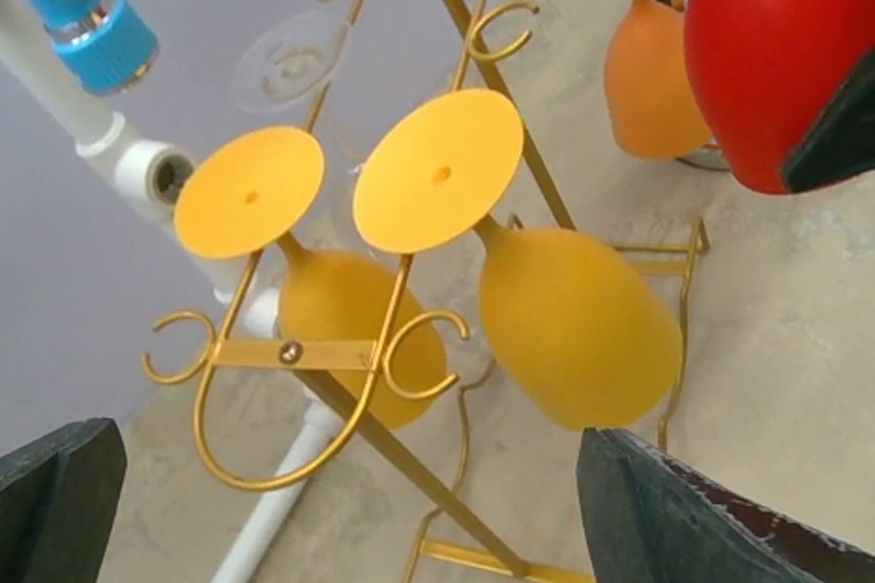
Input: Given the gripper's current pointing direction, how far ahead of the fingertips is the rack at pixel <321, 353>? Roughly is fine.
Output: Approx. 4 in.
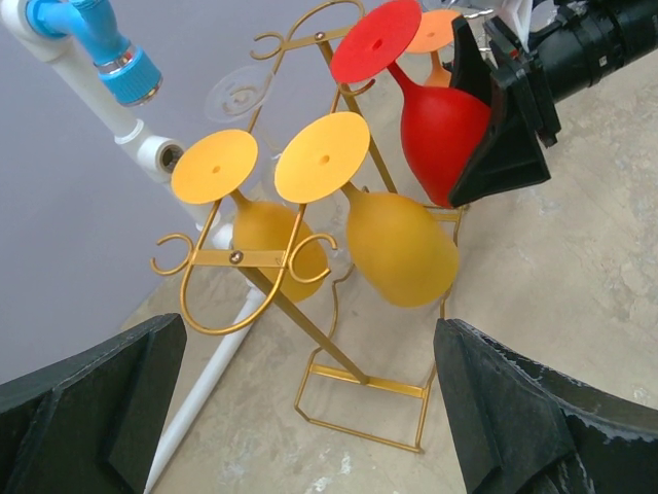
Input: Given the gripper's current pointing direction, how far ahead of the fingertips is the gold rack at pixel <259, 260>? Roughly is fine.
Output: Approx. 4 in.
